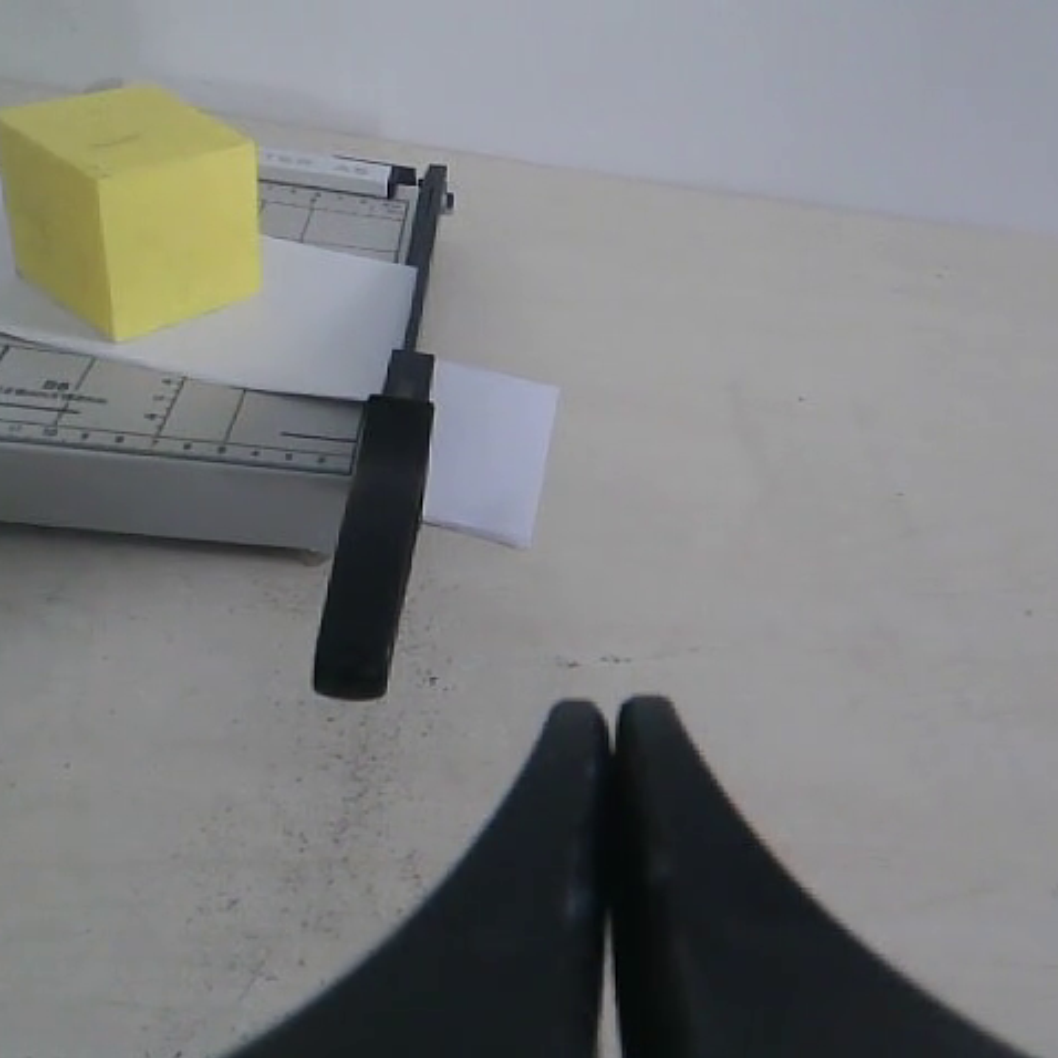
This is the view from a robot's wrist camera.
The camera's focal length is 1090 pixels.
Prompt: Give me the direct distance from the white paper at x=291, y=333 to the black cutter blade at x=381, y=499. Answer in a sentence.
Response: From the white paper to the black cutter blade it is 5.3 inches.

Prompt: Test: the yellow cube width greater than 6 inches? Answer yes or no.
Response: No.

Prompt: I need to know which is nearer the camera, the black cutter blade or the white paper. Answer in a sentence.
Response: Comparing the black cutter blade and the white paper, the smaller distance from the camera belongs to the black cutter blade.

